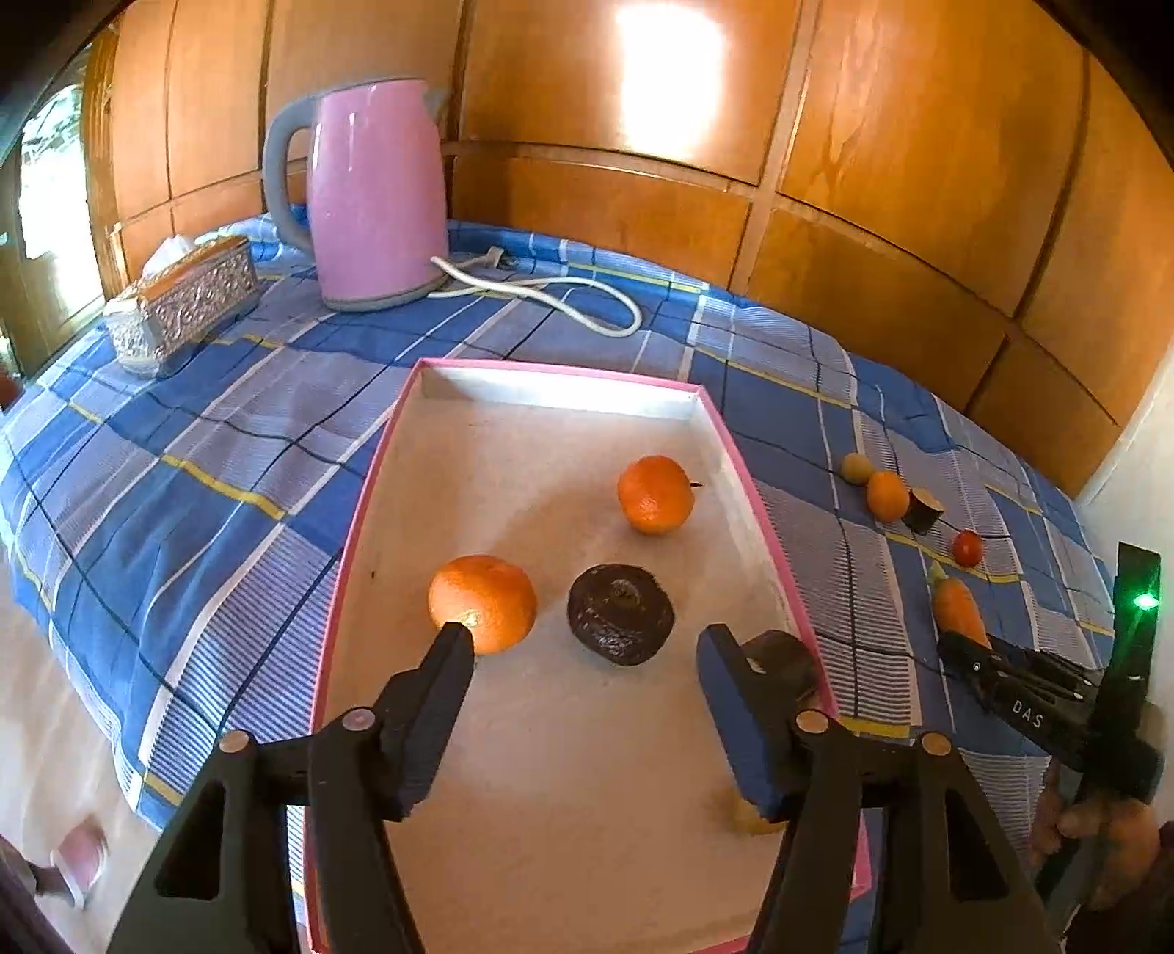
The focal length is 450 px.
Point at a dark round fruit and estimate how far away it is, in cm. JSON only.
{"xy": [621, 614], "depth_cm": 16.9}
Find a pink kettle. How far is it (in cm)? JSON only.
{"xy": [370, 194], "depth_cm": 29.7}
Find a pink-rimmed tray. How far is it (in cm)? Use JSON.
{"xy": [740, 470], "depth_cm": 23.6}
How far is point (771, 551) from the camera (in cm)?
20.2
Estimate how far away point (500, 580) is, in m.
0.160
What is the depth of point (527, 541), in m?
0.214
